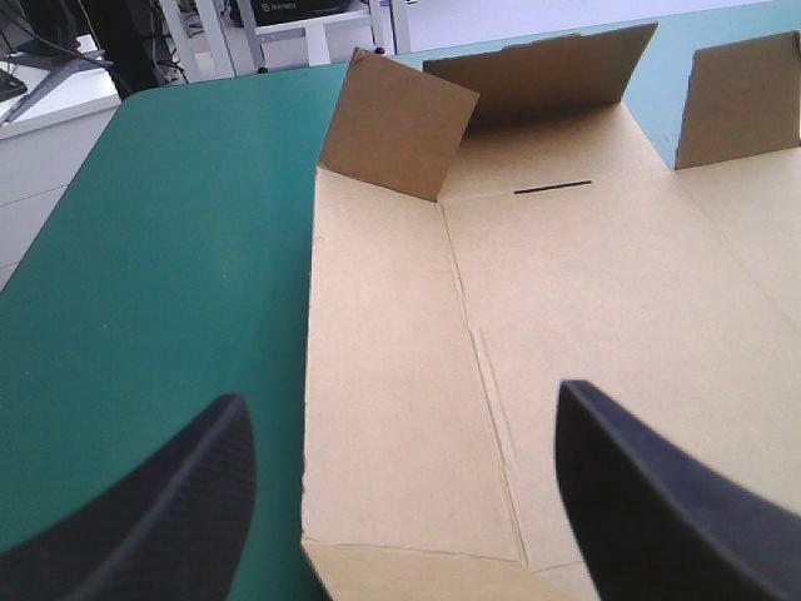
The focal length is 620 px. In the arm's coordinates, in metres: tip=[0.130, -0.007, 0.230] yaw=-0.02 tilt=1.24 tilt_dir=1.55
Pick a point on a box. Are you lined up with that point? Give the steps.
Box: pixel (590, 287)
Spot straight below the gripper: below the image
Error right in the image ≈ 0.120 m
Error up in the image ≈ 0.214 m
Image right, in the arm's axes = (cos(yaw), sin(yaw)) = (cos(-0.02), sin(-0.02)) = (1.000, -0.020)
Image up, in the arm's axes = (-sin(yaw), cos(yaw)) = (0.020, 1.000)
Move = error right × image right + error up × image up = 0.120 × (1.000, -0.020) + 0.214 × (0.020, 1.000) = (0.124, 0.212) m
Goal = tip + move = (0.130, -0.007) + (0.124, 0.212) = (0.254, 0.205) m
Distance to move = √(0.124² + 0.212²) = 0.246 m
Lined up (within 0.02 m)? 0.246 ≥ 0.02, so no
